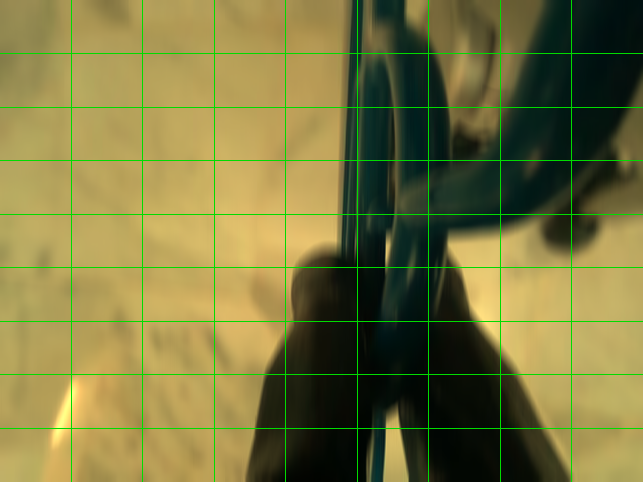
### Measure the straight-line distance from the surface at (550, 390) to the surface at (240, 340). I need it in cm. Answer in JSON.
{"result_cm": 51.6}

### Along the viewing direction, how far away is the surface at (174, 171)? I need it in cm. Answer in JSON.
{"result_cm": 61.4}

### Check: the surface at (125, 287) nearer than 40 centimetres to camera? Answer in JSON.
{"result": false}

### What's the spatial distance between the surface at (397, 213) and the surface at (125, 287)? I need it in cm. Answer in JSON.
{"result_cm": 68.9}

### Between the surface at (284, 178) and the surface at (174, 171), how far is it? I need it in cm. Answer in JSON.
{"result_cm": 16.9}

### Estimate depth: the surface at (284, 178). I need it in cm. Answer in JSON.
{"result_cm": 60.8}

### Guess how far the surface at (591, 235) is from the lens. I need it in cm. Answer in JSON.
{"result_cm": 53.2}

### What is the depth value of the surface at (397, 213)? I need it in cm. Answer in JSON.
{"result_cm": 6.4}

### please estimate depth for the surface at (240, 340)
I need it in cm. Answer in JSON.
{"result_cm": 66.3}

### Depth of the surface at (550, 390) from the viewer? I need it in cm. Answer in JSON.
{"result_cm": 65.7}

